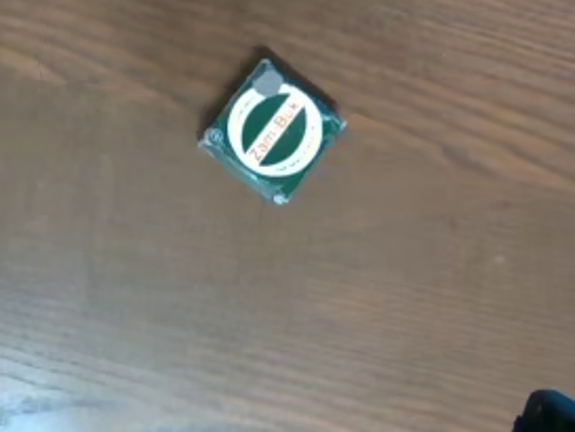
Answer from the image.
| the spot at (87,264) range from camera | 402 millimetres |
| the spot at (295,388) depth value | 429 millimetres |
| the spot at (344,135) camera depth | 444 millimetres |
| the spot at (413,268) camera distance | 451 millimetres |
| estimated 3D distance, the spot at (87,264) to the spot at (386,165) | 198 millimetres |
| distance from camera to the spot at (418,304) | 450 millimetres |
